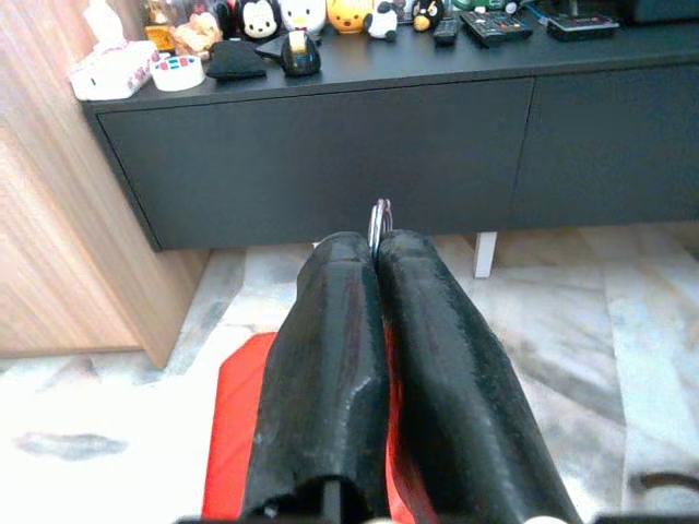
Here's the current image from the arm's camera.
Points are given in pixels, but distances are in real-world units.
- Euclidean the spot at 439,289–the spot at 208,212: 908mm
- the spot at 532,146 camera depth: 809mm
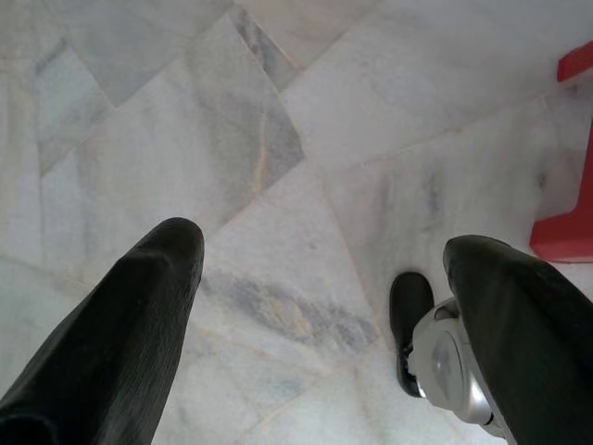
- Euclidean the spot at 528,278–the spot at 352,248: 572mm
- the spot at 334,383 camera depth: 632mm
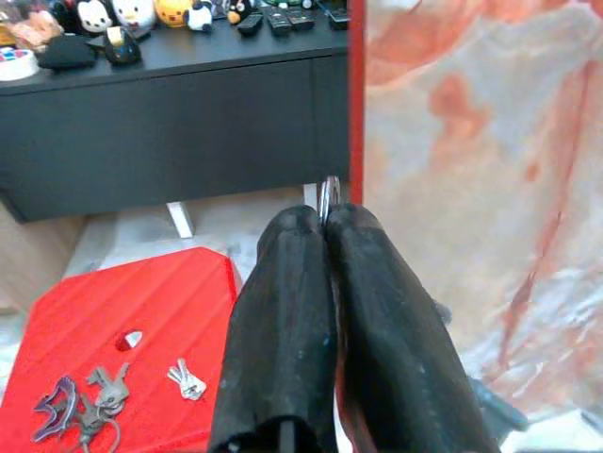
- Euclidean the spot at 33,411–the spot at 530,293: 465mm
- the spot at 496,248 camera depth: 260mm
